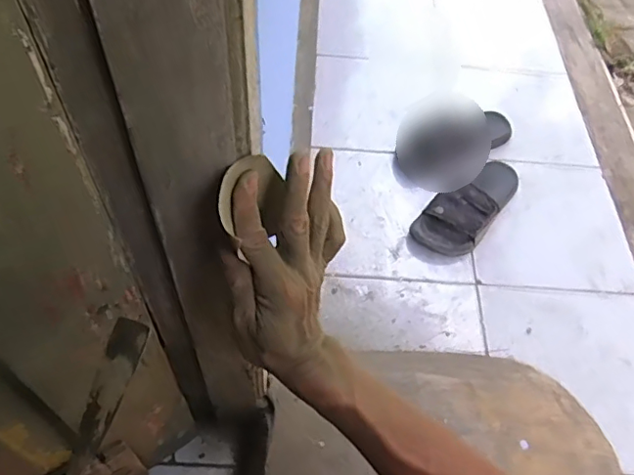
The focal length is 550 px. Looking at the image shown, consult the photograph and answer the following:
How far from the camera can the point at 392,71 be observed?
1.229 metres

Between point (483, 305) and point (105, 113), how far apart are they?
0.724 metres

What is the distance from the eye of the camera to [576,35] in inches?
51.12

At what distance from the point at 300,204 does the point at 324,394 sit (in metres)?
0.151

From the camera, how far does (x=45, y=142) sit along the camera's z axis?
0.934 feet

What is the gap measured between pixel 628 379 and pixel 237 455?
1.933ft

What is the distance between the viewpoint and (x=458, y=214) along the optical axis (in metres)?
0.937

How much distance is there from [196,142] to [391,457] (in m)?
0.263

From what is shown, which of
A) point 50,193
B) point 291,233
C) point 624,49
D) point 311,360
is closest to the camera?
point 50,193

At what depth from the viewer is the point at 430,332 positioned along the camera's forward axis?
0.866 m

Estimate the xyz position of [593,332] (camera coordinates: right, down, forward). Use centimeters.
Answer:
(43.9, 15.1, 87.6)

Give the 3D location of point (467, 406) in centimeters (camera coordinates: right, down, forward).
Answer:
(19.3, 21.7, 71.1)

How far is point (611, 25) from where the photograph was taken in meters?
1.392

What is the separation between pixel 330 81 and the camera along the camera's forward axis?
3.887ft

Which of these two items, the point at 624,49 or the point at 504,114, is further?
the point at 624,49

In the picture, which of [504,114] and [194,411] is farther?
[504,114]

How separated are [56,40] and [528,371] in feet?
2.463

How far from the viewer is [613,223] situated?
3.293 feet

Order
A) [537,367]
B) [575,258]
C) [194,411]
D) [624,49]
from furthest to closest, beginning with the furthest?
[624,49]
[575,258]
[537,367]
[194,411]

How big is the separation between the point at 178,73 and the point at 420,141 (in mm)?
803

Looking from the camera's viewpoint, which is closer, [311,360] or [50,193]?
[50,193]

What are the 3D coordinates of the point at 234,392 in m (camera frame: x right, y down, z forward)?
(-0.099, 0.187, 0.664)

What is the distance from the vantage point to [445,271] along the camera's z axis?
926 millimetres
